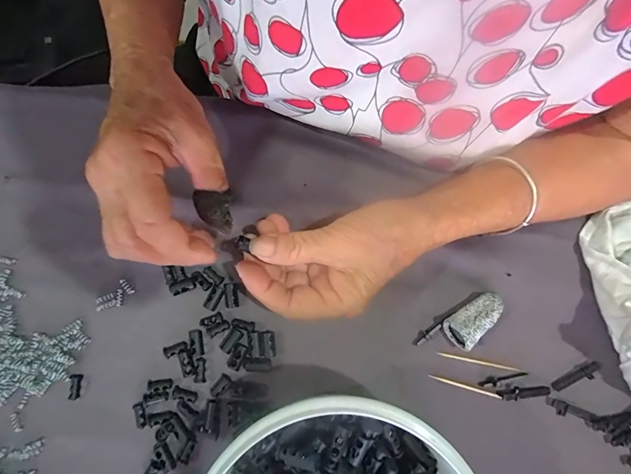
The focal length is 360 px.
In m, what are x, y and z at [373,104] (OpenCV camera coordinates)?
(0.039, -0.090, 0.247)

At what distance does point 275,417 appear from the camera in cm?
19.9

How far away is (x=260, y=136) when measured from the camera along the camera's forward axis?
30.1 cm

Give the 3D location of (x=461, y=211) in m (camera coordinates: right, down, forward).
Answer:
(0.096, -0.016, 0.238)

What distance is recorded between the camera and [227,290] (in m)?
0.28

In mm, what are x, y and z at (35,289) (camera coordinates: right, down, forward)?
(-214, 40, 278)

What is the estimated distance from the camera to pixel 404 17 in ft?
0.59

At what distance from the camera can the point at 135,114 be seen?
19.0cm

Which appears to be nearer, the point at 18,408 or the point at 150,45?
the point at 150,45

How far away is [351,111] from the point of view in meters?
0.26

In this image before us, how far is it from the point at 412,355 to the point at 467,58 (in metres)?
0.20

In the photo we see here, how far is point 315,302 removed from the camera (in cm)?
23.2

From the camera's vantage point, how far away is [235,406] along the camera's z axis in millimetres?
261

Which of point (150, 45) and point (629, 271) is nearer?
point (150, 45)

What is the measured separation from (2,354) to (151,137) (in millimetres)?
213

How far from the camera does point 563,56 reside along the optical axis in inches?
7.25

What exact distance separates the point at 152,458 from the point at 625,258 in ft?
1.25

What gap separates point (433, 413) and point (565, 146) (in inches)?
8.29

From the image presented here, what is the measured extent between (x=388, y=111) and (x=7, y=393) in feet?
1.10

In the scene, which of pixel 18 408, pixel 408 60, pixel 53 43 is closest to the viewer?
pixel 408 60

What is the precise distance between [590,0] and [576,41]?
0.063 feet

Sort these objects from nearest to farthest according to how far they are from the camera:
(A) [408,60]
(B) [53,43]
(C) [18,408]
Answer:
(A) [408,60], (C) [18,408], (B) [53,43]

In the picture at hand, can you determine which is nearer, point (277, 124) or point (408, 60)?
point (408, 60)
